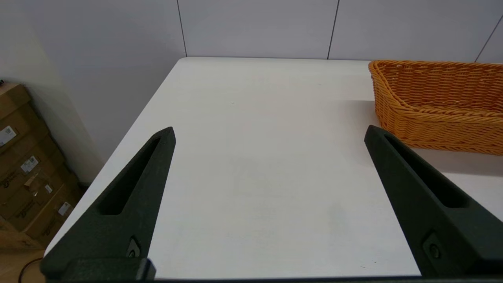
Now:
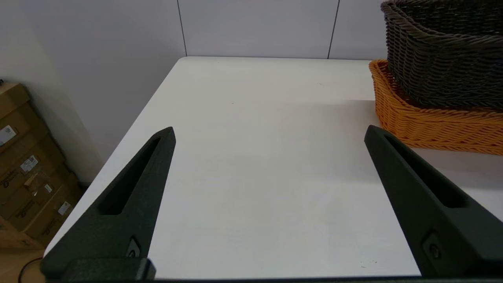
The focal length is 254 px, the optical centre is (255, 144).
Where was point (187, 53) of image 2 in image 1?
[187, 54]
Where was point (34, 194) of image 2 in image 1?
[35, 194]
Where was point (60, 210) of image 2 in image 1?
[60, 211]
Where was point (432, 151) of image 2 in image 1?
[432, 151]
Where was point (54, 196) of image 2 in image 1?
[55, 197]
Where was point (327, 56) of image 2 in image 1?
[327, 57]
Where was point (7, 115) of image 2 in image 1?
[7, 116]
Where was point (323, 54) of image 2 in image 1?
[323, 54]
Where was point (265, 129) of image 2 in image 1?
[265, 130]
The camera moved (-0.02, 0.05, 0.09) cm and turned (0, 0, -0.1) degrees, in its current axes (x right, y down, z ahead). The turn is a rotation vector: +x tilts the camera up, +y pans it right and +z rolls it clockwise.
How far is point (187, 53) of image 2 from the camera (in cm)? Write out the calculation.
Same point in image 1: (187, 54)
Lens distortion: small
Without the rotation = (187, 54) rotated by (0, 0, 0.1) degrees = (187, 54)
Disparity in y = 54 - 53 = 1 px, too small to triangulate
Depth ≈ 70.7 cm
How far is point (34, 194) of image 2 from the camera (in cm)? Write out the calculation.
Same point in image 1: (35, 194)
Lens distortion: small
Without the rotation = (35, 194) rotated by (0, 0, 0.1) degrees = (35, 194)
Disparity in x = 35 - 34 = 1 px, too small to triangulate
Depth ≈ 96.4 cm
